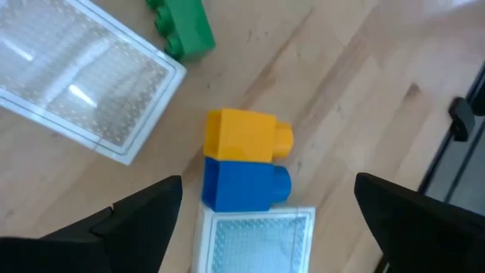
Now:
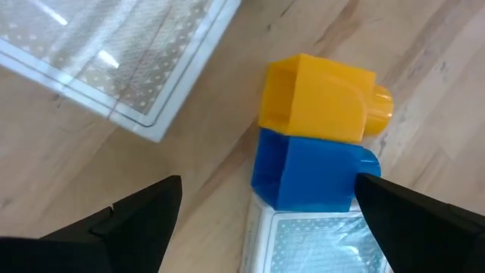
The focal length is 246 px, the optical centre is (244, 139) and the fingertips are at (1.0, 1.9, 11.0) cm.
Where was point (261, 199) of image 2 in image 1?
[204, 206]
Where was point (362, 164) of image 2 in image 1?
[275, 178]
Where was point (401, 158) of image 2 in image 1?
[315, 173]
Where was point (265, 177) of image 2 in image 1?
[207, 189]
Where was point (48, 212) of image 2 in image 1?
[42, 220]
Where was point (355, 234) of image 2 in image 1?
[276, 229]
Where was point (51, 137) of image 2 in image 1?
[48, 163]
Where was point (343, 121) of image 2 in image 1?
[258, 149]
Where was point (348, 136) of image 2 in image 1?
[262, 159]
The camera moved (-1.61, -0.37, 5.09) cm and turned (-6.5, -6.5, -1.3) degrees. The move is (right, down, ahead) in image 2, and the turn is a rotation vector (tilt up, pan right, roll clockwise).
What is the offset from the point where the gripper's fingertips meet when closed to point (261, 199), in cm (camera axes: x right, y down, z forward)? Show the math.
Match in image 1: (204, 206)
Lens distortion: small
Corrected for the turn = (204, 206) rotated by (6.5, 6.5, 1.3) degrees = (232, 176)
Parallax in x = 232 - 261 = -29 px
Pixels from centre = 232 - 244 = -12 px
Depth = (focal length * move right - pixels from centre * move ahead) / parallax = (246 * (-1.61) - (-12) * 5.09) / (-29) = (-396.06 - (-61.08)) / (-29) = -334.98 / (-29) = 11.6 cm
Right of the camera = (x - centre x) * depth / focal length = (261 - 244) * 11.6 / 246 = 0.8 cm
Down from the camera = (y - centre y) * depth / focal length = (199 - 139) * 11.6 / 246 = 2.8 cm
From the fingertips = (right, down, depth) - fingertips = (0.8, 2.8, 11.6) - (1.0, 1.9, 11.0) = (-0.2, 0.9, 0.6) cm
Between the fingers? maybe
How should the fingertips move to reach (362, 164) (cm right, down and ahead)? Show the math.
Match in image 1: (275, 178)
Lens distortion: small
Corrected for the turn = (275, 178) rotated by (6.5, 6.5, 1.3) degrees = (303, 151)
Parallax in x = 303 - 362 = -59 px
Pixels from centre = 303 - 244 = 59 px
Depth = (focal length * move right - pixels from centre * move ahead) / parallax = (246 * (-1.61) - 59 * 5.09) / (-59) = (-396.06 - 300.31) / (-59) = -696.37 / (-59) = 11.8 cm
Right of the camera = (x - centre x) * depth / focal length = (362 - 244) * 11.8 / 246 = 5.7 cm
Down from the camera = (y - centre y) * depth / focal length = (164 - 139) * 11.8 / 246 = 1.2 cm
From the fingertips = (right, down, depth) - fingertips = (5.7, 1.2, 11.8) - (1.0, 1.9, 11.0) = (4.7, -0.7, 0.8) cm
Between the fingers? maybe
